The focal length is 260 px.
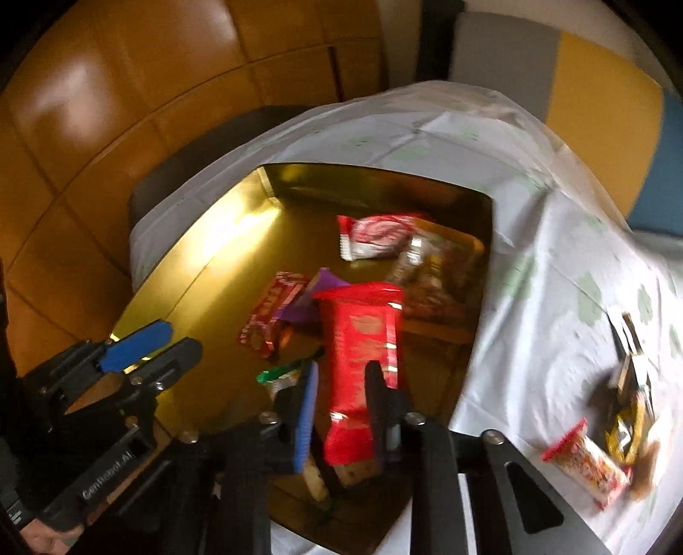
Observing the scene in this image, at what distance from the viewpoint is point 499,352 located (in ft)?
0.567

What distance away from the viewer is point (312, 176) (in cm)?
28.2

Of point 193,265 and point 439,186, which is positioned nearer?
point 439,186

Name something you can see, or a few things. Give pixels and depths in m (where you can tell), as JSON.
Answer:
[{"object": "long red packet", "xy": [363, 354]}, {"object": "tablecloth", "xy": [534, 299], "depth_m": 0.188}, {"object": "gold tin tray", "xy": [179, 273], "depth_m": 0.247}]

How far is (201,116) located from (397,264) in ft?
2.884

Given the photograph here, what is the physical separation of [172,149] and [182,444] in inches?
36.39

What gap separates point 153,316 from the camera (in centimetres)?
22.7

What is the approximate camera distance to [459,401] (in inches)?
4.43

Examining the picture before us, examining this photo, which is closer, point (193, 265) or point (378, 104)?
point (193, 265)

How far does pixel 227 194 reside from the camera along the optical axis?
26.8 cm

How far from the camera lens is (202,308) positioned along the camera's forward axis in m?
0.244

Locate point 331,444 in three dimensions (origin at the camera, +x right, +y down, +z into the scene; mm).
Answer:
(-4, 84, 134)

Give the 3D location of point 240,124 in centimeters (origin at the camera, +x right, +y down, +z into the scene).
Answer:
(-28.8, -51.1, 61.0)

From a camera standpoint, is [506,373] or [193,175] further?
[193,175]

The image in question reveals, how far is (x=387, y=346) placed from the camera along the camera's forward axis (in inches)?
6.28

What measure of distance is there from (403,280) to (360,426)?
109 millimetres

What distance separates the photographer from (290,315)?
0.196m

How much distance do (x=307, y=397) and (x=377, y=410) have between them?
1.09 inches
